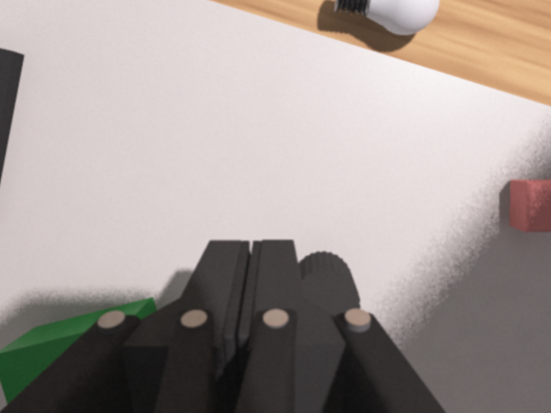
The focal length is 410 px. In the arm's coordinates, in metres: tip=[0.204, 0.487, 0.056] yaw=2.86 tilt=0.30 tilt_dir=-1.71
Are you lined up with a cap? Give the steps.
Cap: at (328, 282)
Where the gripper would land: (269, 234)
Error right in the image ≈ 0.022 m
Error up in the image ≈ -0.011 m
Image right, in the arm's axes = (cos(yaw), sin(yaw)) = (cos(2.86), sin(2.86)) = (-0.961, 0.278)
Image up, in the arm's axes = (-sin(yaw), cos(yaw)) = (-0.278, -0.961)
Move = error right · image right + error up · image up = 0.022 · (-0.961, 0.278) + (-0.011) · (-0.278, -0.961) = (-0.018, 0.017) m
New position = tip + move = (0.204, 0.487) + (-0.018, 0.017) = (0.186, 0.504) m
Distance to move = √((-0.018)² + 0.017²) = 0.025 m
Lined up (within 0.02 m)? 0.025 ≥ 0.02, so no
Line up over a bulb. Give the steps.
Bulb: at (392, 0)
Where the gripper would land: (269, 234)
Error right in the image ≈ 0.044 m
Error up in the image ≈ 0.085 m
Image right, in the arm's axes = (cos(yaw), sin(yaw)) = (cos(2.86), sin(2.86)) = (-0.961, 0.278)
Image up, in the arm's axes = (-sin(yaw), cos(yaw)) = (-0.278, -0.961)
Move = error right · image right + error up · image up = 0.044 · (-0.961, 0.278) + 0.085 · (-0.278, -0.961) = (-0.066, -0.069) m
New position = tip + move = (0.204, 0.487) + (-0.066, -0.069) = (0.138, 0.418) m
Distance to move = √((-0.066)² + (-0.069)²) = 0.095 m
Lined up before moving (within 0.02 m)? 0.095 ≥ 0.02, so no
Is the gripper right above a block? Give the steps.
Block: at (544, 206)
Where the gripper would land: (269, 234)
Error right in the image ≈ 0.099 m
Error up in the image ≈ 0.013 m
Image right, in the arm's axes = (cos(yaw), sin(yaw)) = (cos(2.86), sin(2.86)) = (-0.961, 0.278)
Image up, in the arm's axes = (-sin(yaw), cos(yaw)) = (-0.278, -0.961)
Move = error right · image right + error up · image up = 0.099 · (-0.961, 0.278) + 0.013 · (-0.278, -0.961) = (-0.099, 0.015) m
New position = tip + move = (0.204, 0.487) + (-0.099, 0.015) = (0.105, 0.502) m
Distance to move = √((-0.099)² + 0.015²) = 0.100 m
Lined up (within 0.02 m)? 0.100 ≥ 0.02, so no
